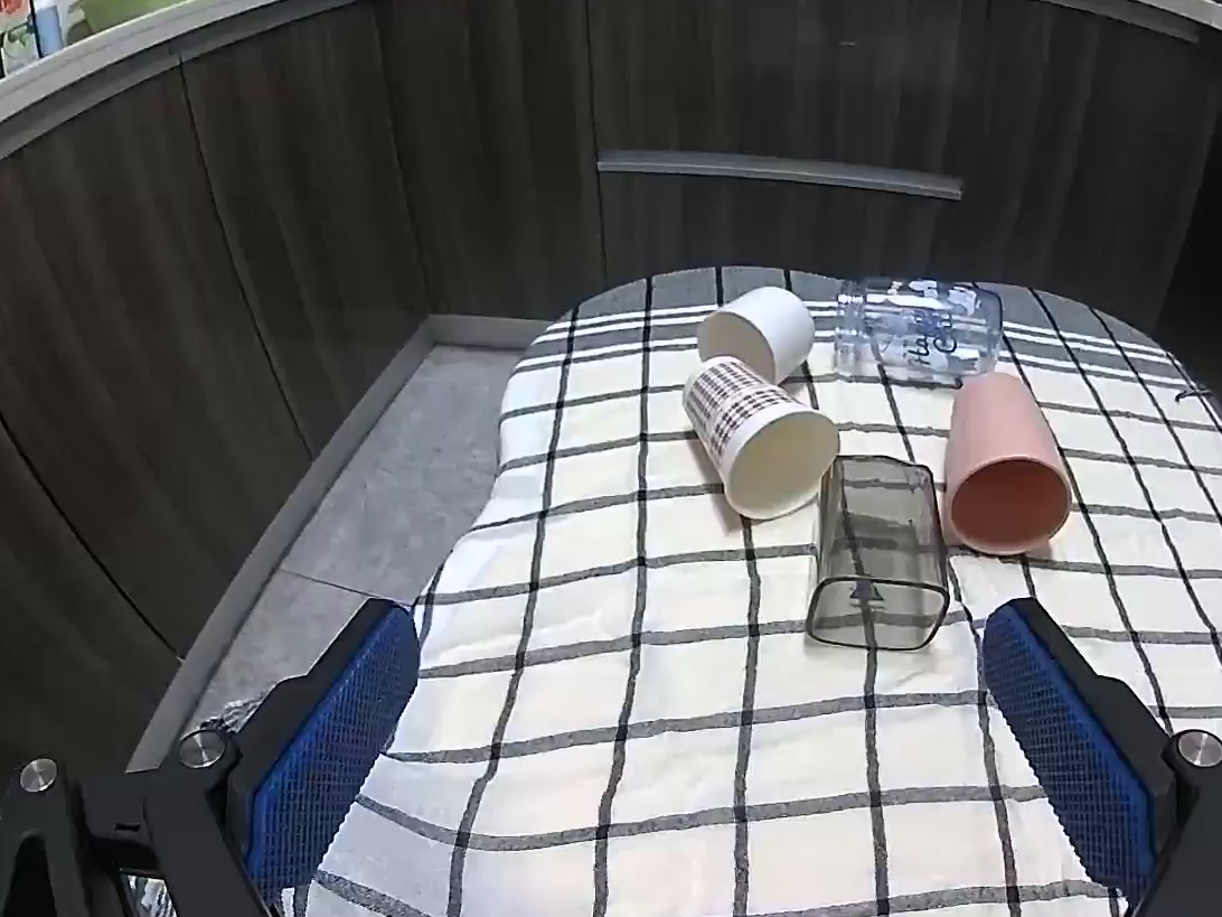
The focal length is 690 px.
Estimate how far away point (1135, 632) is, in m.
0.331
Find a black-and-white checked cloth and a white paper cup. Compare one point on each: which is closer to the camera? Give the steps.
Black-and-white checked cloth: at (661, 844), depth ≈ 25.6 cm
White paper cup: at (773, 450), depth ≈ 38.4 cm
Depths: 25.6 < 38.4
Closer to the camera: black-and-white checked cloth
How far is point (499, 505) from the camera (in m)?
0.416
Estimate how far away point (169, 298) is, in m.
0.657
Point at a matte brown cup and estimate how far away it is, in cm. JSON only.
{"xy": [1009, 496], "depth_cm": 38.7}
